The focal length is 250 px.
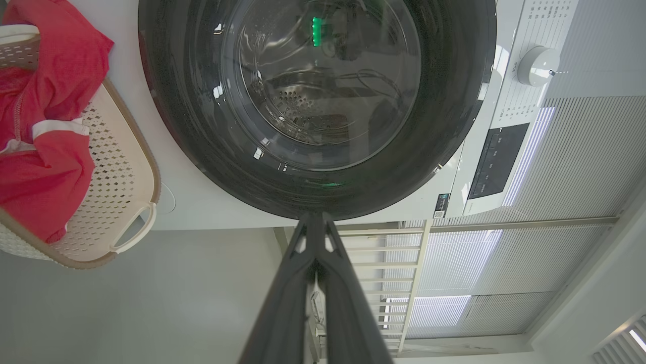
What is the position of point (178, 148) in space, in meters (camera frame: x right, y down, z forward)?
(-0.262, -0.047, 0.446)

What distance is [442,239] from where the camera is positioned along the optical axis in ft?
5.853

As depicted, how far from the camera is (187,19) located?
1.000ft

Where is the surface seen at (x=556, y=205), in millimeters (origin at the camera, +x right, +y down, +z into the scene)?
(1520, 198, 1561)

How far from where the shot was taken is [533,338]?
2398mm

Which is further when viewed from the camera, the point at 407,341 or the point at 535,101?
the point at 407,341

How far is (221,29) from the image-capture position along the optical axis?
0.340 m

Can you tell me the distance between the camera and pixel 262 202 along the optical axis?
1.466 feet

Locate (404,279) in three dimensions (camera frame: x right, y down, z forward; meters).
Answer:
(0.588, 0.765, 1.794)

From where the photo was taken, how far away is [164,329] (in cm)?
60.0

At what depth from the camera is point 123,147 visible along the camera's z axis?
0.426 metres

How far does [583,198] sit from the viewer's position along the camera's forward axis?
4.967ft

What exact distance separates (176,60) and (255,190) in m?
0.225

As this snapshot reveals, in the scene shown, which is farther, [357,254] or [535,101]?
[357,254]

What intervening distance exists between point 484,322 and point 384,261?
1593 millimetres

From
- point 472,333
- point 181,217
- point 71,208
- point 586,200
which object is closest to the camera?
point 71,208

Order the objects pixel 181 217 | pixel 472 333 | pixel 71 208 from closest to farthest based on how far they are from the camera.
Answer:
pixel 71 208
pixel 181 217
pixel 472 333

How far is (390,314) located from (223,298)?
161.8cm

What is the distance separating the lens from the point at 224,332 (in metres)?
0.903

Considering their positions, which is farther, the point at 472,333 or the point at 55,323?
the point at 472,333

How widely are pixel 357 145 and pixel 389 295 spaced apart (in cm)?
187.2

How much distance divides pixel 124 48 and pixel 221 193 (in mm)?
283

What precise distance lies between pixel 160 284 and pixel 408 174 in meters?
0.638
